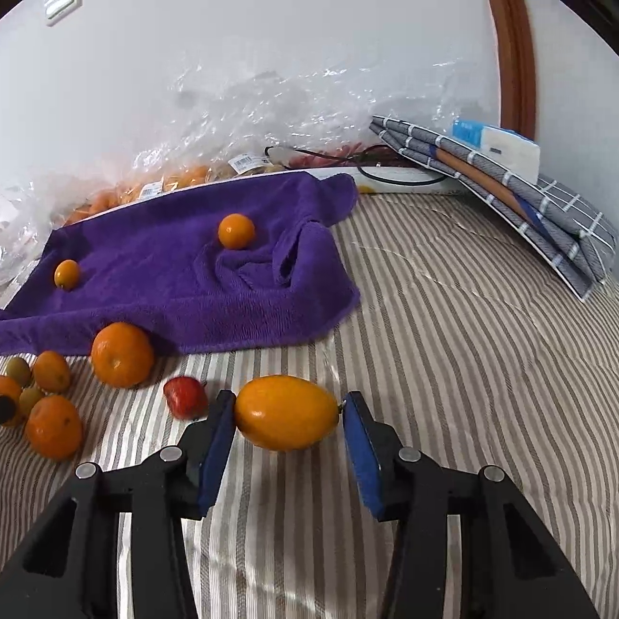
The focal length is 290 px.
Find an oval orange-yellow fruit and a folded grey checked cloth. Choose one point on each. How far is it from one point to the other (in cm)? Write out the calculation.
Oval orange-yellow fruit: at (286, 412), depth ~ 10.5 cm
Folded grey checked cloth: at (517, 190), depth ~ 17.7 cm
Difference across the image ~ 24.8 cm
Depth difference = 17.7 - 10.5 = 7.2 cm
Straight-line distance = sqrt(difference across the image**2 + depth difference**2) = sqrt(24.8**2 + 7.2**2) = 25.8 cm
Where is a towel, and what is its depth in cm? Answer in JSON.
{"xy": [188, 281], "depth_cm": 22.3}
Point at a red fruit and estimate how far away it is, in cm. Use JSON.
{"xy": [184, 396], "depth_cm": 13.6}
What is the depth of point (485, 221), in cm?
25.1
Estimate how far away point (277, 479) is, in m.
0.12
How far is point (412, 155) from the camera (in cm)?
27.2
